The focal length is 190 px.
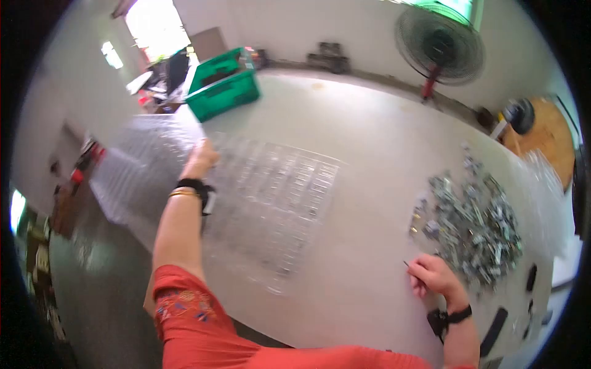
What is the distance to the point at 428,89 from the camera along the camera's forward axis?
2.476 ft

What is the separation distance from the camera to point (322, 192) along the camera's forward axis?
1.479 feet

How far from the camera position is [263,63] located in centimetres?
222.7

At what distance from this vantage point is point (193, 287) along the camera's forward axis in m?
0.218

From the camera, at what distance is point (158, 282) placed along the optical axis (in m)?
0.198

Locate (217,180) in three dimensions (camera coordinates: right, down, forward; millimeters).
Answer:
(-234, -32, 509)

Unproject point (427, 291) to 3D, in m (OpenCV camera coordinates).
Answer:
(0.289, 0.224, 0.309)

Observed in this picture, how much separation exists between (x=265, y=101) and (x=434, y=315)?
0.869 meters

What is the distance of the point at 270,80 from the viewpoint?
2.334ft

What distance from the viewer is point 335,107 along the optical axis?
2.173 ft

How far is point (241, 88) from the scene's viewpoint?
2.005 feet

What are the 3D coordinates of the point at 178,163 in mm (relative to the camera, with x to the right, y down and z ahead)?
(-359, -84, 479)

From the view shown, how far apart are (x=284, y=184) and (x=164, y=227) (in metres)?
0.296

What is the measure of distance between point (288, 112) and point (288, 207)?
1.323ft

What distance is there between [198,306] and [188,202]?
0.615 feet

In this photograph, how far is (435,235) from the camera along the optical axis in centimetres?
37.2
